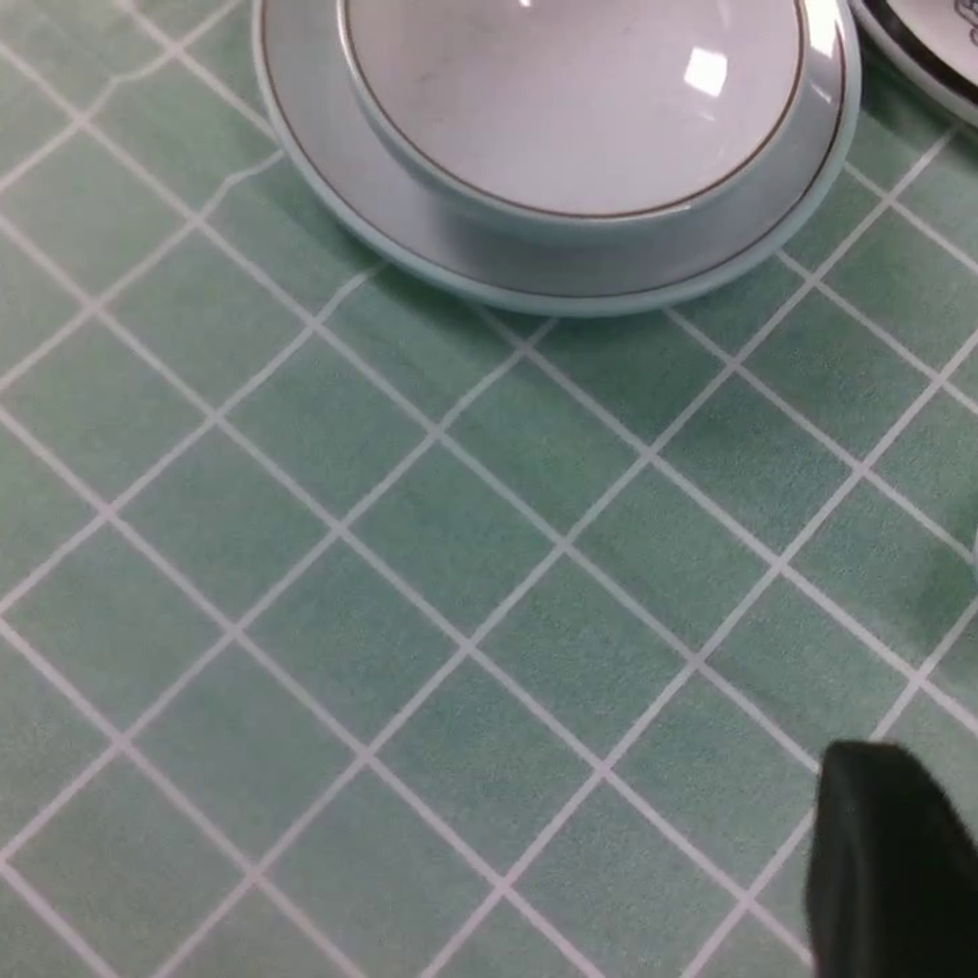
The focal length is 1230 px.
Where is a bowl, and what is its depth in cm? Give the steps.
Location: (586, 113)
Opposite edges: (368, 120), (787, 120)
Size in pixels = 787 - 368 = 419 px
True size: about 11.4 cm
Depth = focal length * true size / size in pixels = 1230 * 11.4 / 419 = 33.5 cm
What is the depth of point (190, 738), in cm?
31.5
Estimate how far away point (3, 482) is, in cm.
33.2
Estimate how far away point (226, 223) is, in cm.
36.3
